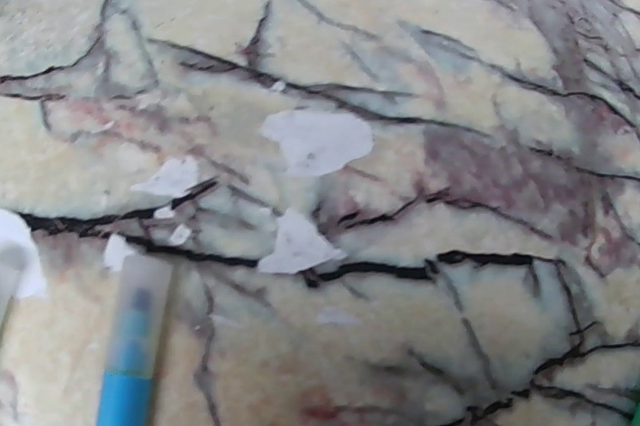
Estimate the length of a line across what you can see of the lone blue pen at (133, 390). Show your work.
Real size ≈ 1.5 cm
Endpoints: (101, 385), (152, 393)
Size in pixels = √((152 − 101)² + (393 − 385)²) = 52 px
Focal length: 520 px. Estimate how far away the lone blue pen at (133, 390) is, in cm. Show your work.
Depth = focal length × real size / size in pixels = 520 × 1.5 / 52 = 15.0 cm
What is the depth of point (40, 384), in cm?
15.6
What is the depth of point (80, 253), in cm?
16.4
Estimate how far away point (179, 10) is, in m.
0.180
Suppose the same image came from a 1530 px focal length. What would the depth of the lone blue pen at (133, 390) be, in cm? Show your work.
Depth = focal length × real size / size in pixels = 1530 × 1.5 / 52 = 44.1 cm
